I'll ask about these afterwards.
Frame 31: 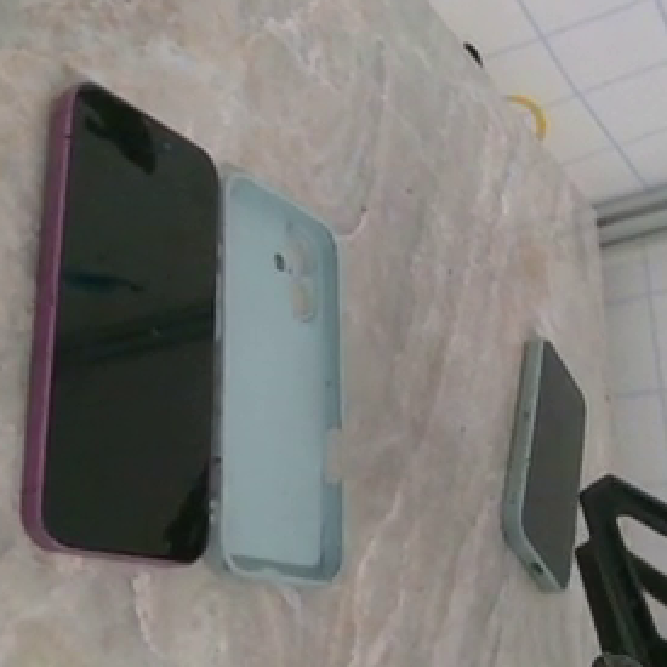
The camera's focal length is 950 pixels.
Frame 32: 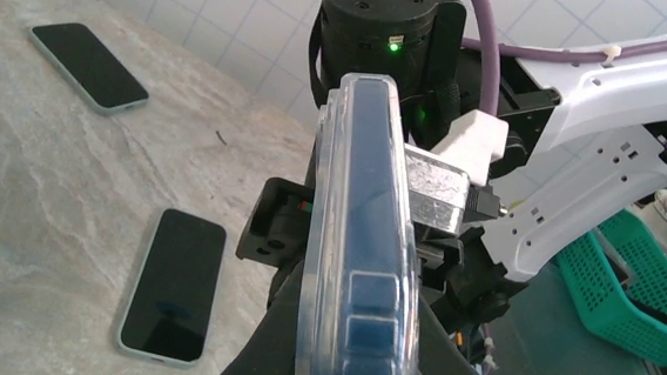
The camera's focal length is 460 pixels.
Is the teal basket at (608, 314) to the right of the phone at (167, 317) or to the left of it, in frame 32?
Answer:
right
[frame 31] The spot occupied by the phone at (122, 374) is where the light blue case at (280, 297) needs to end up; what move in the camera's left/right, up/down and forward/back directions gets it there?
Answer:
51 millimeters left, 32 millimeters down, 91 millimeters back
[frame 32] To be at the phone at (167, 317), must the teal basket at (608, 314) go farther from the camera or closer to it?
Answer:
closer
